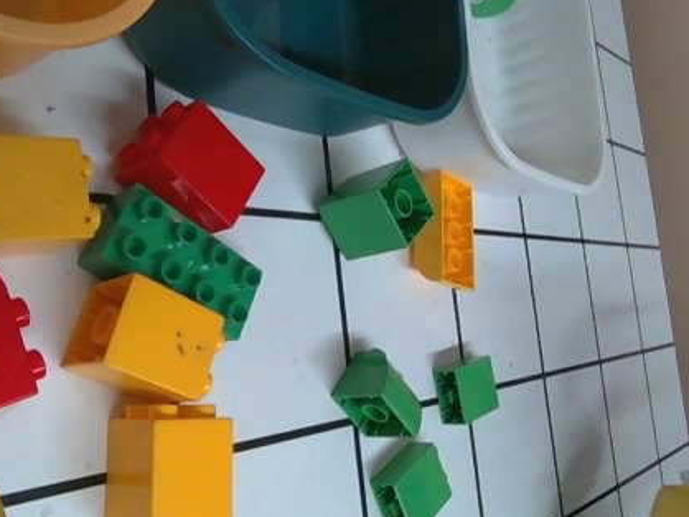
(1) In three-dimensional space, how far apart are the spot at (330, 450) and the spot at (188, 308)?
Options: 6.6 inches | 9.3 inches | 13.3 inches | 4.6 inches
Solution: 4.6 inches
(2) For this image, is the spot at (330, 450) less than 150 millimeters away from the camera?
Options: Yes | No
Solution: No
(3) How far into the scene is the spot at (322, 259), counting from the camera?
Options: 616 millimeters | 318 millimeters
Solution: 318 millimeters
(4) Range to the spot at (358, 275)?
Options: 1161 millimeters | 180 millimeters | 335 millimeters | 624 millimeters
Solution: 335 millimeters
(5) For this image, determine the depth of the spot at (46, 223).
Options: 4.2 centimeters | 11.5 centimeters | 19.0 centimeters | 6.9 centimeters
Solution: 19.0 centimeters
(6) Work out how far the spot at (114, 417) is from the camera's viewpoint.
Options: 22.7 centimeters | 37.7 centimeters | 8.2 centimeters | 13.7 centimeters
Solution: 22.7 centimeters
